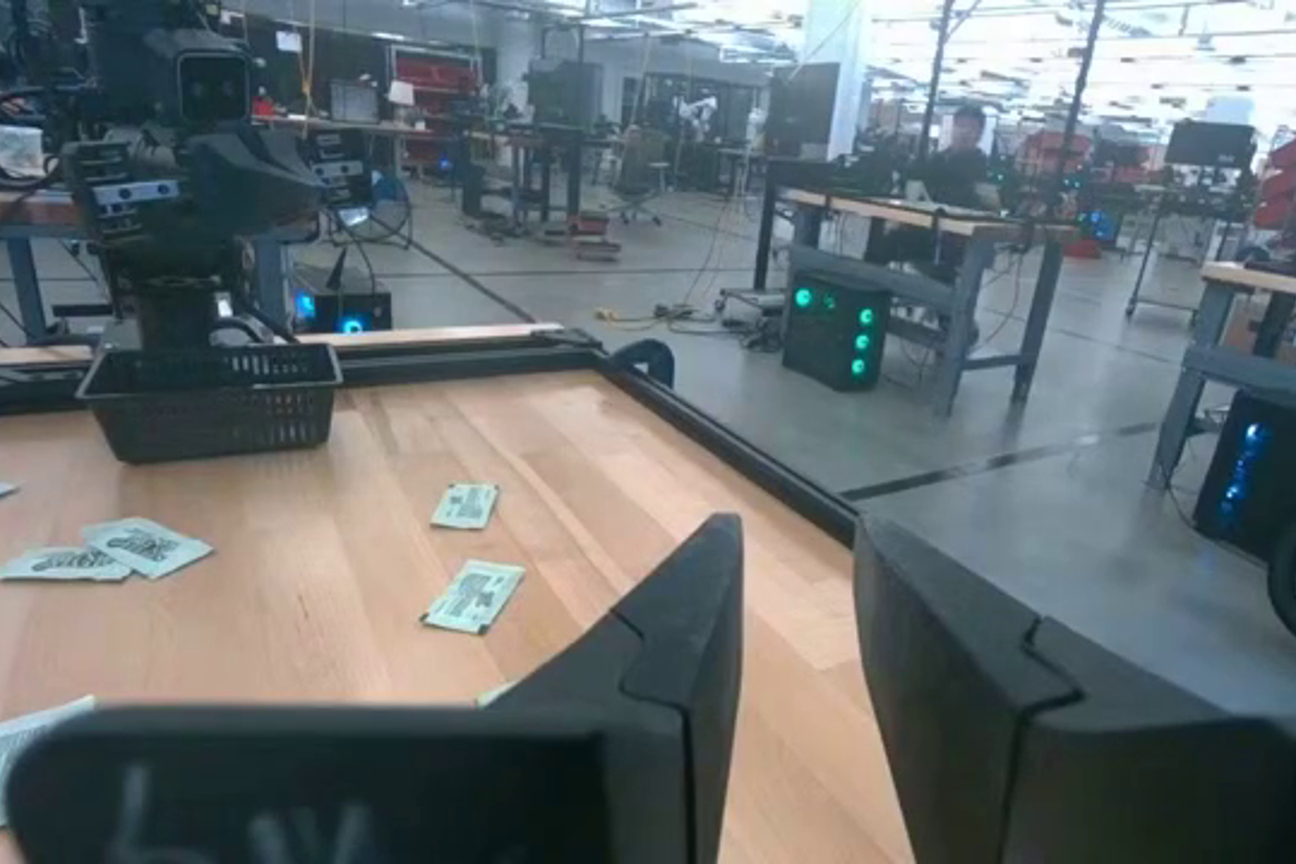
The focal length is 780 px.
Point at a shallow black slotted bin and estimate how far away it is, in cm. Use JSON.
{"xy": [219, 399], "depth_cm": 52.5}
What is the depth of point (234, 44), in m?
0.49
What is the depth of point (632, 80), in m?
4.57
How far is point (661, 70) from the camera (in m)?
4.56
